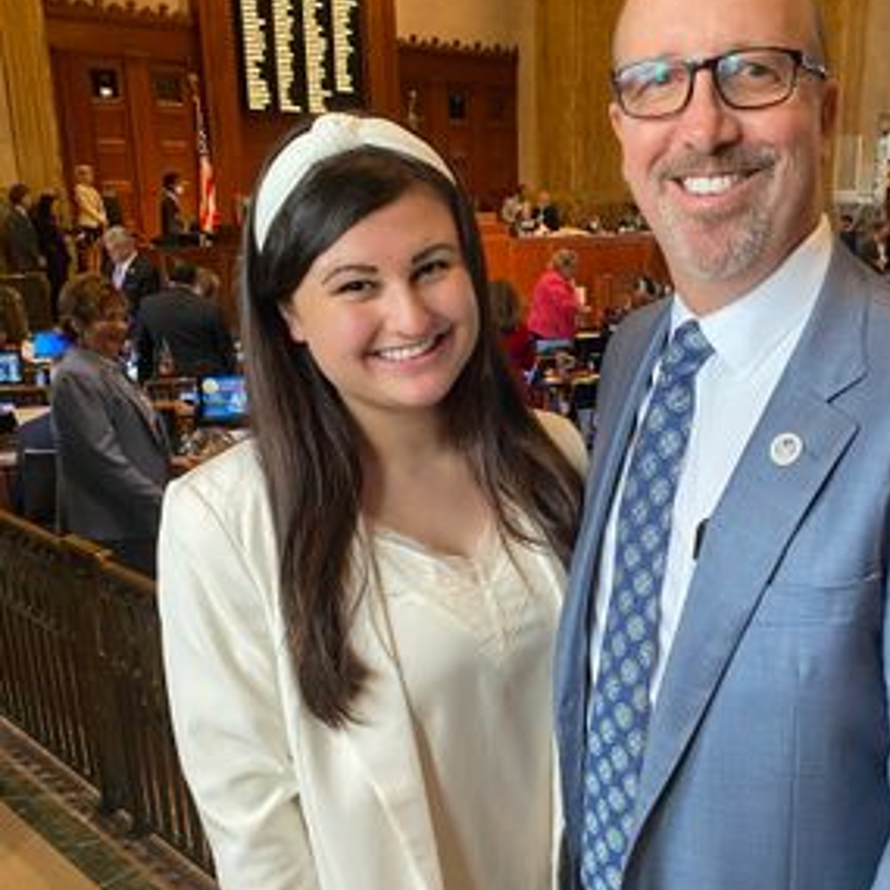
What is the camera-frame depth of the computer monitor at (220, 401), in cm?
572.7
